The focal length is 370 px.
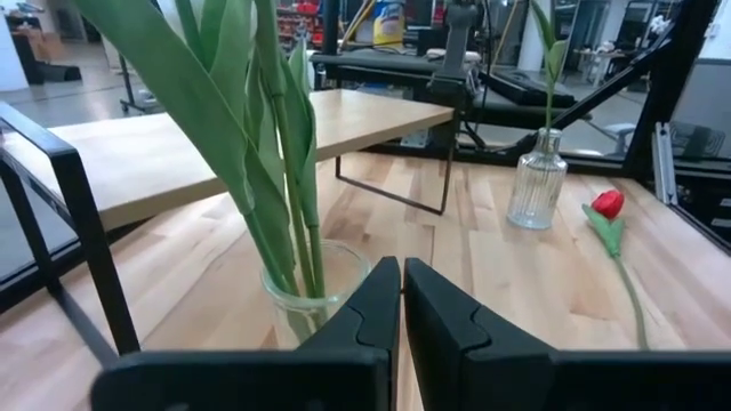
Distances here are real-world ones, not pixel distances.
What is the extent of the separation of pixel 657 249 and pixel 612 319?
204mm

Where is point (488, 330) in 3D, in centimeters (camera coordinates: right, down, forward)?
(2.1, 2.1, 6.4)

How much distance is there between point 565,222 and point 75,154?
570mm

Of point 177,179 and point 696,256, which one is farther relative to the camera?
point 696,256

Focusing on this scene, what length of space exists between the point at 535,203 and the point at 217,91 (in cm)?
47.3

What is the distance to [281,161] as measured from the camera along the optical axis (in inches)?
6.36

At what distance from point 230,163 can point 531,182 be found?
0.447 meters

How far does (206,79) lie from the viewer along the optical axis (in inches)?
4.77

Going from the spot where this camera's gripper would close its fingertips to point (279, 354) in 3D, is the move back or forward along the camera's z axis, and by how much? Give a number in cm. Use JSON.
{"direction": "back", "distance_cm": 7.4}

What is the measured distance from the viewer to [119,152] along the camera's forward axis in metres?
0.281

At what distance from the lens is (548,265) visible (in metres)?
0.432

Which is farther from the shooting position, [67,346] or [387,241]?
[387,241]

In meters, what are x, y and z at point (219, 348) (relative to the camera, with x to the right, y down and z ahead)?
(-0.123, 0.115, 0.303)

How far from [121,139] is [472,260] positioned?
372 mm

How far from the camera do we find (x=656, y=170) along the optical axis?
2.172ft

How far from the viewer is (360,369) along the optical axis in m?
0.035

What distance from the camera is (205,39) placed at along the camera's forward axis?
0.410 feet

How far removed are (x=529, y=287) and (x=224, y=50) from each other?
37.1 centimetres

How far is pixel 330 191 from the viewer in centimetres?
60.8

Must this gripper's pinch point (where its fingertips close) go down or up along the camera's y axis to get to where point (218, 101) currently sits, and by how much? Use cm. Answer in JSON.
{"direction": "up", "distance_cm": 5.6}

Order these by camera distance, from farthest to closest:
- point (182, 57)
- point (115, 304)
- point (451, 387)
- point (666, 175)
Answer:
point (666, 175) > point (115, 304) > point (182, 57) > point (451, 387)

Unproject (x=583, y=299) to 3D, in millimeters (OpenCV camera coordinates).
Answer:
(220, 93, 376)

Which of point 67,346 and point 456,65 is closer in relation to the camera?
point 67,346

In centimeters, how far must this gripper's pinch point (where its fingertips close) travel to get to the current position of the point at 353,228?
39.6

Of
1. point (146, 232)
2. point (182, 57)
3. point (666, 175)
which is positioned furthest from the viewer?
point (666, 175)

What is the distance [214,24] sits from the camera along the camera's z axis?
12.4cm

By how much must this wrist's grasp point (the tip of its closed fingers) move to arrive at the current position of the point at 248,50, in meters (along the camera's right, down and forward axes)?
(-0.053, -0.076, 0.022)
